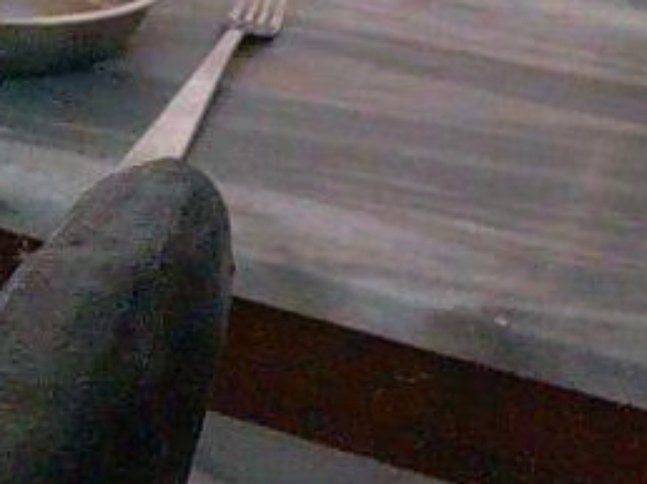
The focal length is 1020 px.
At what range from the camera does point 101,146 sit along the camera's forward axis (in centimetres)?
32.8

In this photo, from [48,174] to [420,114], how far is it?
142 mm

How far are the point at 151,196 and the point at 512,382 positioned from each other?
0.214 m

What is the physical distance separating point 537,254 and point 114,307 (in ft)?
0.812

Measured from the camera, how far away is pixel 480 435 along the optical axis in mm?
309

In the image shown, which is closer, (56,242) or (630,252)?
(56,242)

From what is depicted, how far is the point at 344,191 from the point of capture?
32.4 cm

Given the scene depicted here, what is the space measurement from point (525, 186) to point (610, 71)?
0.140 m

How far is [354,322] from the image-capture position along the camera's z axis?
292mm

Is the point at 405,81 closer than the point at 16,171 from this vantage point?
No

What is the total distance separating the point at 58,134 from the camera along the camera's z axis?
0.330 metres

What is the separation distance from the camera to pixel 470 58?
441 mm

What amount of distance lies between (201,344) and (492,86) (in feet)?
1.127

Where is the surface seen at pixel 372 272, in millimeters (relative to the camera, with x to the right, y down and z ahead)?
(15, 8, 288)

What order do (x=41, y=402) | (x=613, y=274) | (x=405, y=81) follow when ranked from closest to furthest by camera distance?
1. (x=41, y=402)
2. (x=613, y=274)
3. (x=405, y=81)

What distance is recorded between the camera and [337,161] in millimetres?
341

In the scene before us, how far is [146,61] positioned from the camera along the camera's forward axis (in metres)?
0.386

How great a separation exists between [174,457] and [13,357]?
0.021m

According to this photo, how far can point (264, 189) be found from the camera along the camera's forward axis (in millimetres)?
318

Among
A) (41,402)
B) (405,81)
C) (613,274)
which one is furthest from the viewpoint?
(405,81)

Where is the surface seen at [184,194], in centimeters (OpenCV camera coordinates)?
(-1.2, -0.5, 9.3)

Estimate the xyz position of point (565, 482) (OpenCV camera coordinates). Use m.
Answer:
(0.075, 0.073, 0.312)

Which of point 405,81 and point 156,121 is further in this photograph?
point 405,81
